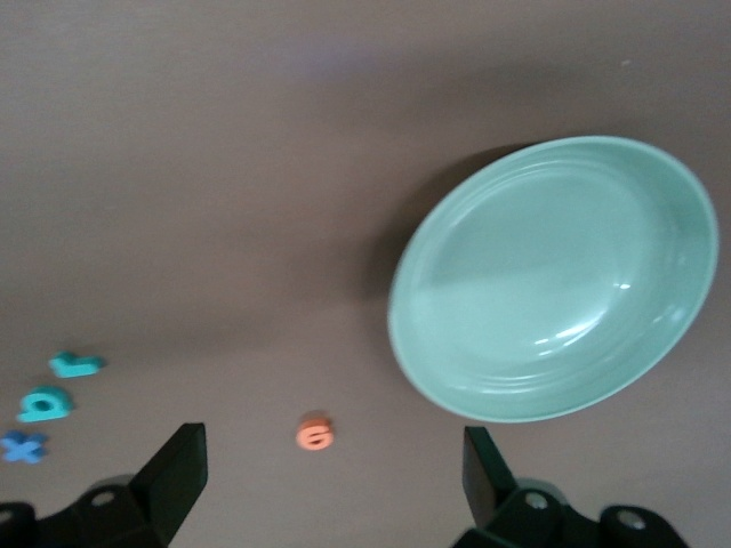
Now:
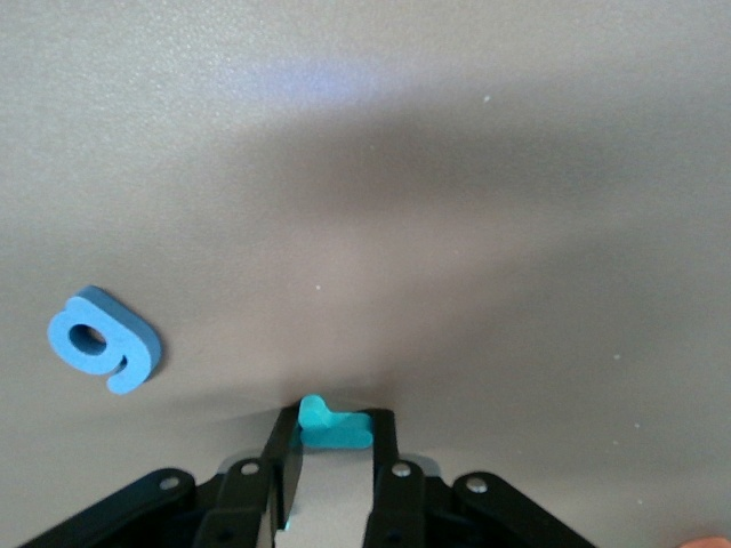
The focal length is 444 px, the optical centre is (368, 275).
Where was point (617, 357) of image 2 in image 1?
[224, 327]
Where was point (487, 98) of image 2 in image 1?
[110, 207]
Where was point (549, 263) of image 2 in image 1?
[170, 281]
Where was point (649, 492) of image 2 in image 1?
[270, 395]
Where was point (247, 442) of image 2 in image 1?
[35, 370]
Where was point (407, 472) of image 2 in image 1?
on the gripper
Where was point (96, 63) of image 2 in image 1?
out of view
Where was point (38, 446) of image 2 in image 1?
out of view
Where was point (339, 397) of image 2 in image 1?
[80, 347]
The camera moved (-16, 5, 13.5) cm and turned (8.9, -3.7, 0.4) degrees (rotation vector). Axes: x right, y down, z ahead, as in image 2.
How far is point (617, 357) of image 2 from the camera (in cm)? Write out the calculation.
In image 1: (224, 327)
Lens distortion: small
Without the rotation = (224, 327) rotated by (-8.9, 3.7, -0.4) degrees = (252, 398)
Shift in x = 252 - 617 = -365 px
Pixels from centre = 252 - 368 = -116 px
Depth = (focal length * move right - pixels from centre * move ahead) / shift = (444 * (-16) - (-116) * 13.5) / (-365) = (-7104 - (-1566)) / (-365) = -5538 / (-365) = 15.2 cm
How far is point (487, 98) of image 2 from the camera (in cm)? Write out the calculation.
In image 1: (110, 207)
Lens distortion: small
Without the rotation = (110, 207) rotated by (-8.9, 3.7, -0.4) degrees = (149, 279)
Shift in x = 149 - 487 = -338 px
Pixels from centre = 149 - 368 = -219 px
Depth = (focal length * move right - pixels from centre * move ahead) / shift = (444 * (-16) - (-219) * 13.5) / (-338) = (-7104 - (-2956.5)) / (-338) = -4147.5 / (-338) = 12.3 cm
